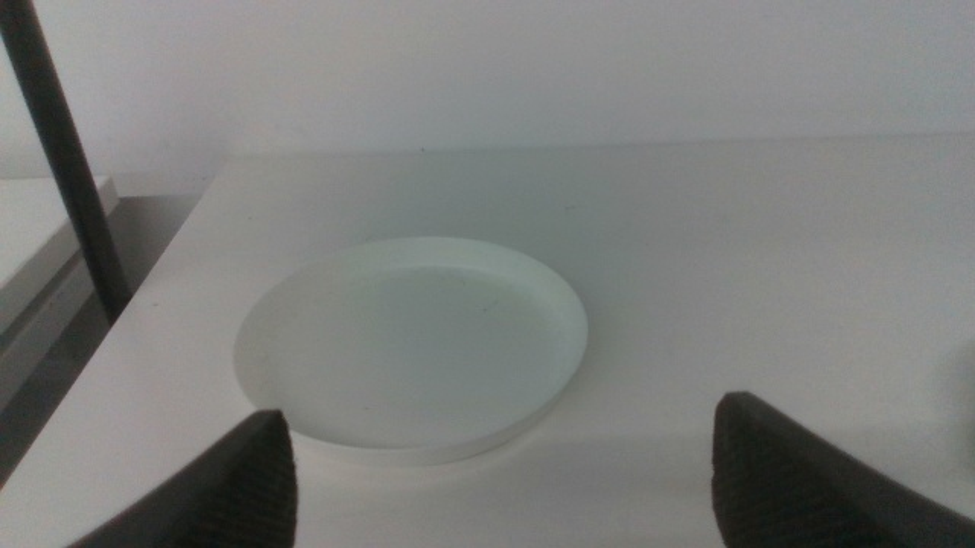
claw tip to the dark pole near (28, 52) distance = 15.9 inches.
